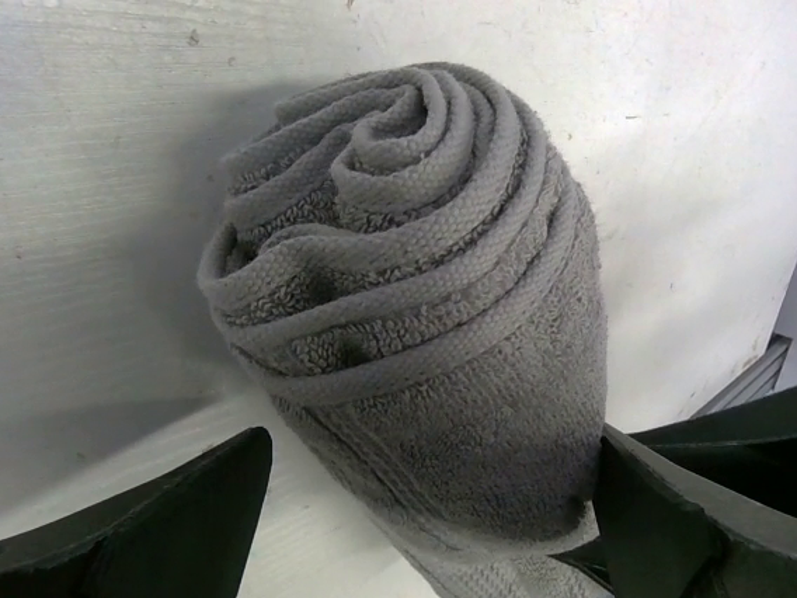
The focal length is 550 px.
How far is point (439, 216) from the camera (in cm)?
9.2
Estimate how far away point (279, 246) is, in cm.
9.7
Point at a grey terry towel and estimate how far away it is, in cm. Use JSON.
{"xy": [400, 267], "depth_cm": 9.4}
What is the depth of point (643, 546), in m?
0.10
